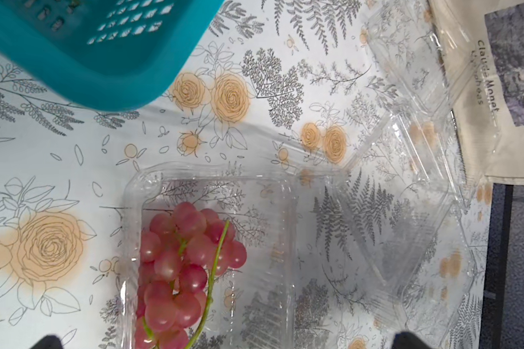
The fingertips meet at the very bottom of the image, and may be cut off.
my fingertips and the teal basket at pixel 60,68: how far apart? Use cm. Roughly is fine. Answer: About 10 cm
